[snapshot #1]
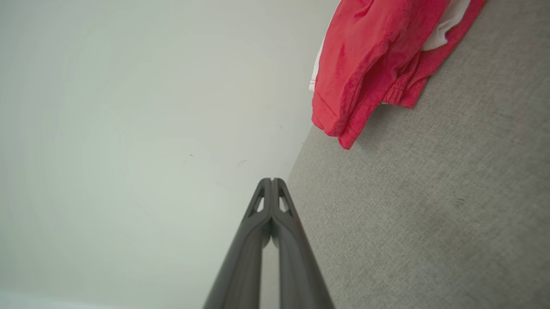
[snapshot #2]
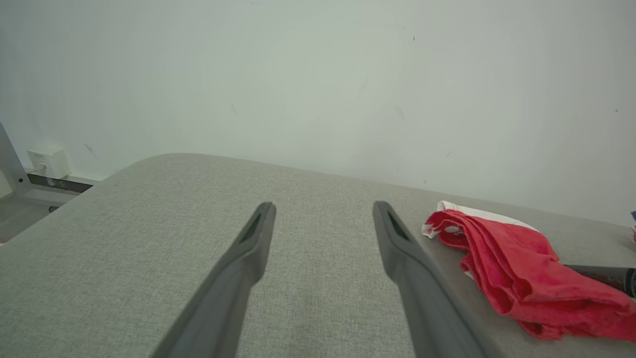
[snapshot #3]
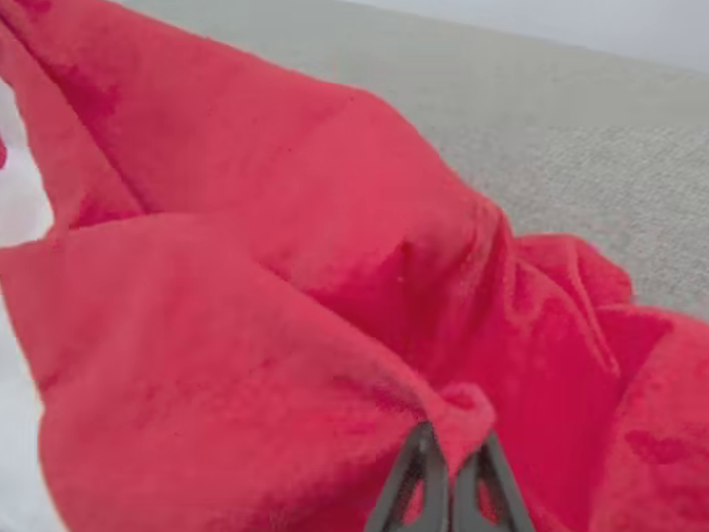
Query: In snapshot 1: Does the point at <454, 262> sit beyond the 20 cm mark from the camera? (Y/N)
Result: N
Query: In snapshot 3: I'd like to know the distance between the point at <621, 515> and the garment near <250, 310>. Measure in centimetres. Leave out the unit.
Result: 8.8
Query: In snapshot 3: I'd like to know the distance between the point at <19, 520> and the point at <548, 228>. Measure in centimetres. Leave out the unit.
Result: 17.3
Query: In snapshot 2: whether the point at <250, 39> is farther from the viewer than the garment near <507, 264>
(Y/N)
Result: Y
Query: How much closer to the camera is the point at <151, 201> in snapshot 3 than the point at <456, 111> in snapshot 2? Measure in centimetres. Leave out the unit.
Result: 36.0
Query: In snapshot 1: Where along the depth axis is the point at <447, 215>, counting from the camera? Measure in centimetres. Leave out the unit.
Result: 13.5
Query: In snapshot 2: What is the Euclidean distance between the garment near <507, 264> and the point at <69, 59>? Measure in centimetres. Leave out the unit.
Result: 83.6
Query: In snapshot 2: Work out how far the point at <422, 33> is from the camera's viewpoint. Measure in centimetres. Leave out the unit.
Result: 48.0
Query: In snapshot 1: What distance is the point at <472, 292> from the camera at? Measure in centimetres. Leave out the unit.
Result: 10.9
